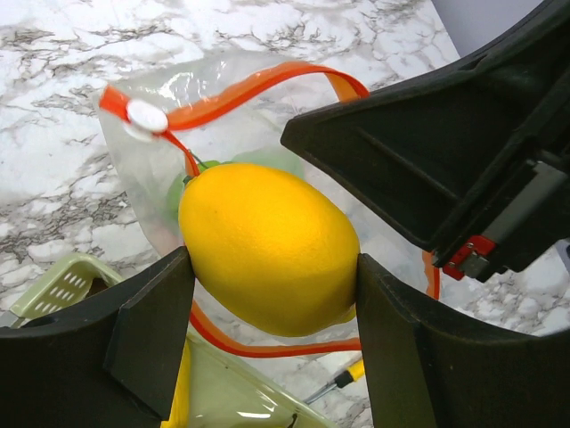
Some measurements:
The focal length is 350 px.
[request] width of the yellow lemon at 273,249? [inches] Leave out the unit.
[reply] 2.6
